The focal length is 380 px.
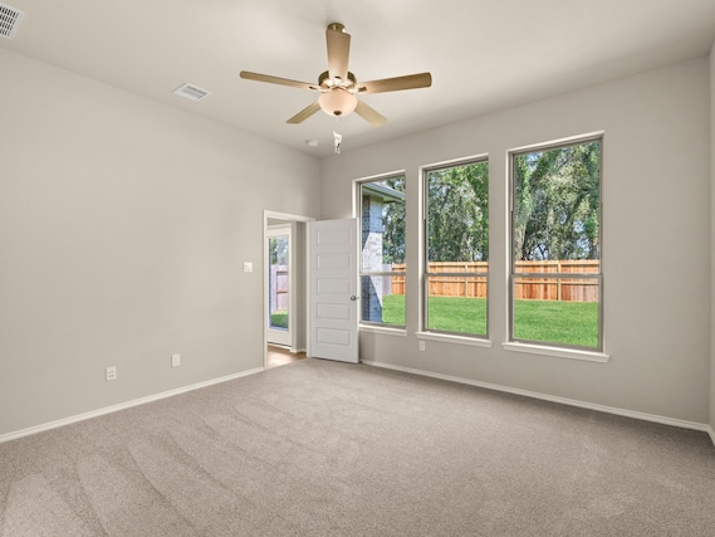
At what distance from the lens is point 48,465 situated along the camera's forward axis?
2509mm

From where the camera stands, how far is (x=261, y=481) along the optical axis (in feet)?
7.48

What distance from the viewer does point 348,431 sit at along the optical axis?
117 inches

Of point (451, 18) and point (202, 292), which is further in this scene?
point (202, 292)

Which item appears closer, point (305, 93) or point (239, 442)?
point (239, 442)

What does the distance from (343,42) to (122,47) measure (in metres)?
1.86

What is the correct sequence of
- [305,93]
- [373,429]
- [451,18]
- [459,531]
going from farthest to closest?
[305,93], [373,429], [451,18], [459,531]

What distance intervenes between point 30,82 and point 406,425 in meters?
4.05

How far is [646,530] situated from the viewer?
1797mm

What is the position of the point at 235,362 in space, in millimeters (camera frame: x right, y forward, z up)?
(-1447, 4538, -1127)

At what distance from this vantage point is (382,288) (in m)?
5.12

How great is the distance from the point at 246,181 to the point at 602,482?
4406 mm

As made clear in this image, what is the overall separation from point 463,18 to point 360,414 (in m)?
3.15

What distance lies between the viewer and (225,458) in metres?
2.56

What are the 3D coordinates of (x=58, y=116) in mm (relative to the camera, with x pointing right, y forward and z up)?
(-2463, 3190, 1254)

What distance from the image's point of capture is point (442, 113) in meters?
4.03

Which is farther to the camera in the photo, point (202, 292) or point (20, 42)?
point (202, 292)

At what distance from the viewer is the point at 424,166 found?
457 centimetres

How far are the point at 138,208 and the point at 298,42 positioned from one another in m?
2.18

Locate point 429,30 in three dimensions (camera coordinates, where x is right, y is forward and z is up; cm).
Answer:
(51, 264, 167)

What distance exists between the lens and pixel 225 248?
4436mm

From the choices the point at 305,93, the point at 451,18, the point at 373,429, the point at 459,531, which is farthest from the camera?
the point at 305,93

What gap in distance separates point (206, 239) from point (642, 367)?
14.5 ft
